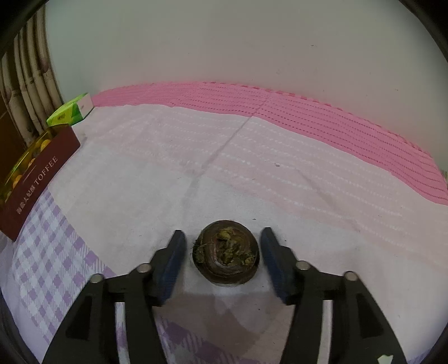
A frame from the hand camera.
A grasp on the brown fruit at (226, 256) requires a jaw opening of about 43 mm.
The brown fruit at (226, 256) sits 101 mm from the camera.
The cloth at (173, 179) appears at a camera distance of 168 mm.
